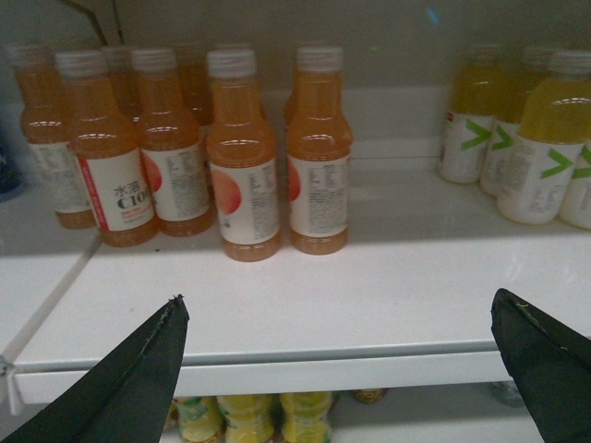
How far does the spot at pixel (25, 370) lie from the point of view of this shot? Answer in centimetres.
Roughly 28.2 cm.

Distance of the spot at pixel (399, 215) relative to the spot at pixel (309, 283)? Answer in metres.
Roughly 0.173 m.

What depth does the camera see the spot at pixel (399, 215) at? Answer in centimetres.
Roughly 46.6 cm.

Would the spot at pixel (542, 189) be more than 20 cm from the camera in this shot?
Yes.

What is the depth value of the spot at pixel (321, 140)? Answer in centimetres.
Roughly 34.0 cm.

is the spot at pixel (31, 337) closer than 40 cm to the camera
Yes.

